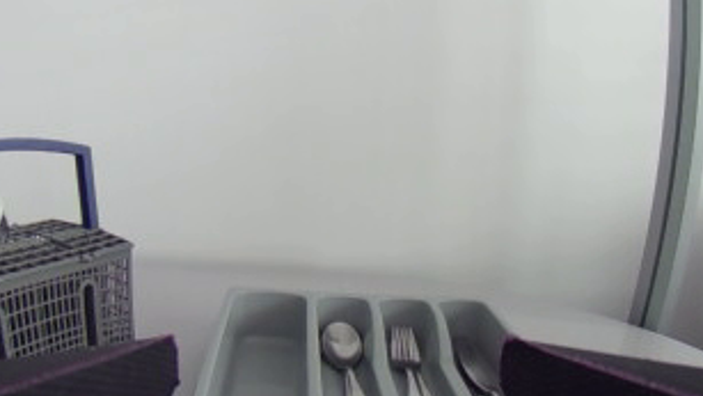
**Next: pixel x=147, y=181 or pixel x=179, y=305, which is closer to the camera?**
The closer one is pixel x=179, y=305.

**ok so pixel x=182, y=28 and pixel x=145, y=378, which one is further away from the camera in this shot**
The more distant is pixel x=182, y=28.

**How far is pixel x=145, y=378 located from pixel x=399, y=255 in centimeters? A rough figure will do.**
Approximately 77 cm.

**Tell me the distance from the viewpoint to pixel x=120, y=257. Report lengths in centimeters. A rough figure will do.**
Estimated at 44 cm.

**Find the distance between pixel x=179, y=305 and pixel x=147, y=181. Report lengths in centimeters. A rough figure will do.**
It comes to 24 cm.

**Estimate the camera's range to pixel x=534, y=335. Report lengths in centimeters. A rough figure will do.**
61 cm, roughly.

